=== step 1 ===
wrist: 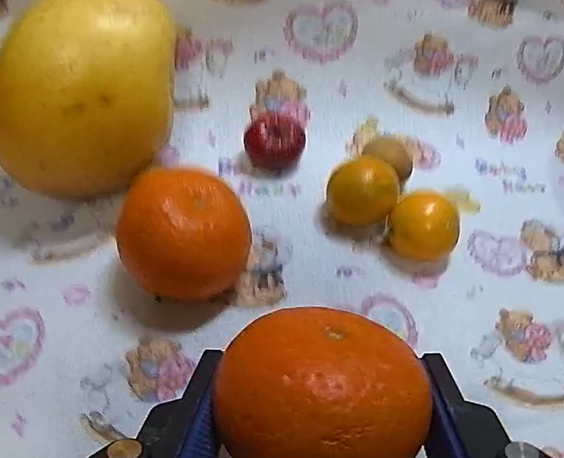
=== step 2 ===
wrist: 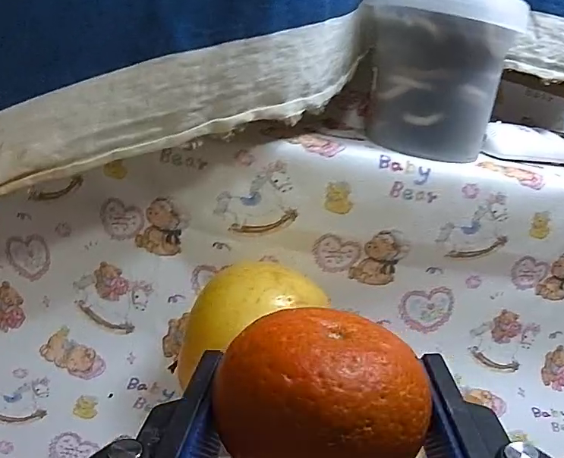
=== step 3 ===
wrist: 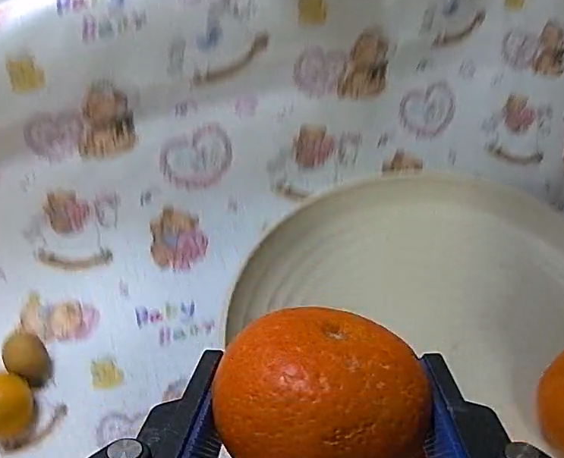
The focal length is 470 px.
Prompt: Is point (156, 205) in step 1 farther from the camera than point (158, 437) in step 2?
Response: yes

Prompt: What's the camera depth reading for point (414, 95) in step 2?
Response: 0.256 meters

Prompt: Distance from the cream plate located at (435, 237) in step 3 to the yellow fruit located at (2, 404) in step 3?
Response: 0.224 meters

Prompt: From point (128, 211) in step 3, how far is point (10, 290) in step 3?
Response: 0.081 meters

